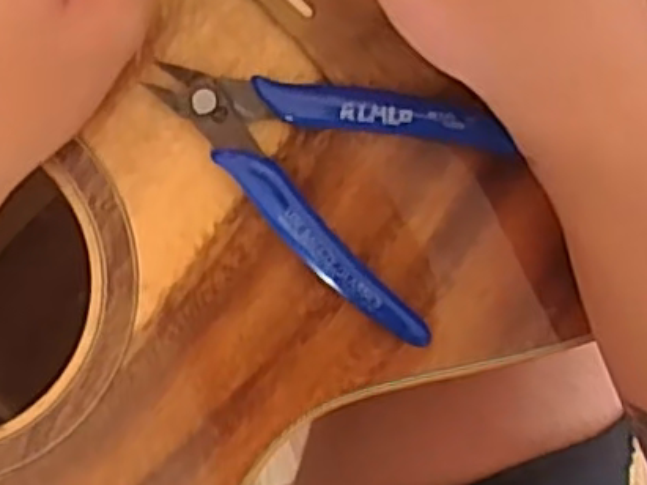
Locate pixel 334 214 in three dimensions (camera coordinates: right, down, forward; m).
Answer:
(0.004, -0.009, 0.304)

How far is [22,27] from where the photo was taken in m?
0.228

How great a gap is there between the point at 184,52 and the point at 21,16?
7.1 centimetres

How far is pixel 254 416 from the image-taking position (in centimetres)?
30.8

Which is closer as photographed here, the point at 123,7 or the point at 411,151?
the point at 123,7

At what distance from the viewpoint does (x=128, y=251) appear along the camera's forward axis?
29.6 cm

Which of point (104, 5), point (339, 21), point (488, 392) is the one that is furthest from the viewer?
point (488, 392)

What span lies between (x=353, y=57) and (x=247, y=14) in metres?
0.036

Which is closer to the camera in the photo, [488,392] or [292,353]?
[292,353]

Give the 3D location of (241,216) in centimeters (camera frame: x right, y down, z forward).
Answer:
(-2.7, -0.8, 29.8)

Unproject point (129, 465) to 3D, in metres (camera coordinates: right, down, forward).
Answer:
(-0.065, 0.075, 0.304)

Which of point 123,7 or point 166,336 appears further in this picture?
point 166,336

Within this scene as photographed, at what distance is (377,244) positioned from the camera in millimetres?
306

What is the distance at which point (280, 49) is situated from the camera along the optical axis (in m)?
0.293

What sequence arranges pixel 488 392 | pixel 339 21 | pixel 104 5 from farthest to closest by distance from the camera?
pixel 488 392 → pixel 339 21 → pixel 104 5

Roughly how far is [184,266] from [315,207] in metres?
0.047

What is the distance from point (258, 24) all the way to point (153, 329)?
0.344ft

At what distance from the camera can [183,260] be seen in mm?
299

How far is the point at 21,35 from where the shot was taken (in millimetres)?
229

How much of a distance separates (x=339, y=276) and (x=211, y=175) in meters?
0.053

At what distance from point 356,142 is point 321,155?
1.2cm

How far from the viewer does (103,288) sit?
297mm

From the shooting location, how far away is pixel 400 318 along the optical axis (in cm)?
30.0
